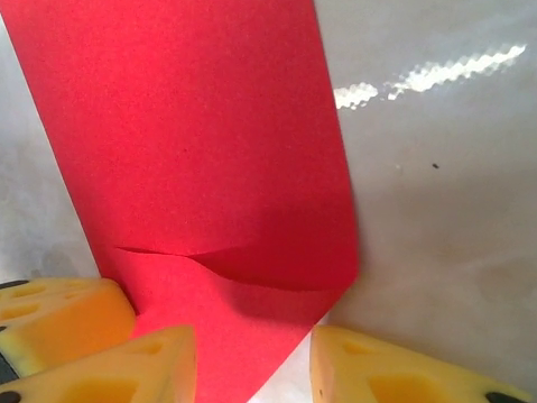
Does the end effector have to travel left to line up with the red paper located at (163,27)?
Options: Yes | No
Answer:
Yes
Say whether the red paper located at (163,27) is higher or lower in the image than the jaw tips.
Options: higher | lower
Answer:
higher
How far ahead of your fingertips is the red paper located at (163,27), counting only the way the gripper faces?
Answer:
30 mm
